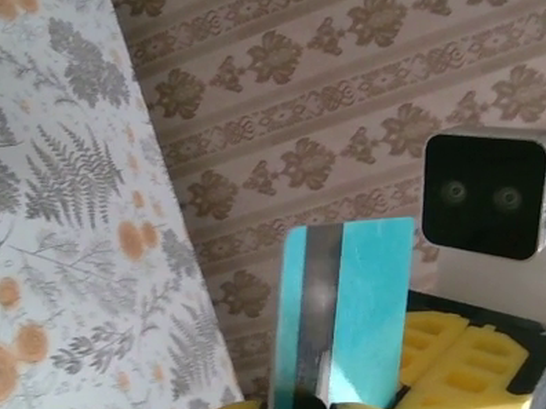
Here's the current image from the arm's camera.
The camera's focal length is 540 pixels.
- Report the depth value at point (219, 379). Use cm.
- about 62.6 cm
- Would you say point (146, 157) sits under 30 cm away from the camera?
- no
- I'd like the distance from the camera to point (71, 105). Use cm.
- about 50.9 cm
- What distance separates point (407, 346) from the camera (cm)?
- about 14.8 cm
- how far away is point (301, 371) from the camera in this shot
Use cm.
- about 8.2 cm
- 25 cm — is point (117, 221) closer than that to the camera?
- no
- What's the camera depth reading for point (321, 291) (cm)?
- about 8.5 cm
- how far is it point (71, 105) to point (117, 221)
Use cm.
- about 11.6 cm
